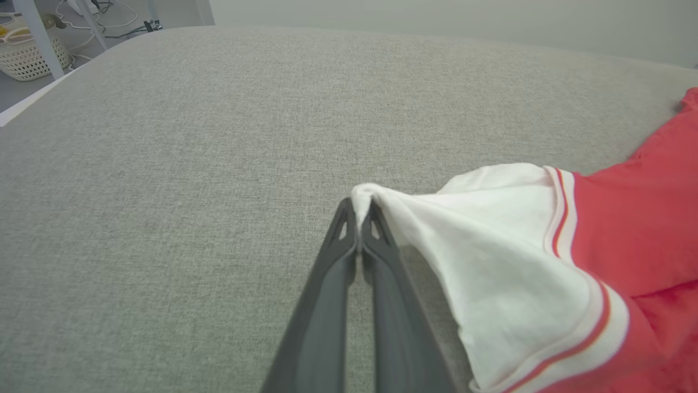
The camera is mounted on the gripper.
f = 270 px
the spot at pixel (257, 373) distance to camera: 11.2 cm
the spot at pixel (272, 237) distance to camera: 14.7 cm
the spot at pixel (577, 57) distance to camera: 34.2 cm
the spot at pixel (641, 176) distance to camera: 17.2 cm
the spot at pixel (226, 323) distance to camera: 12.2 cm
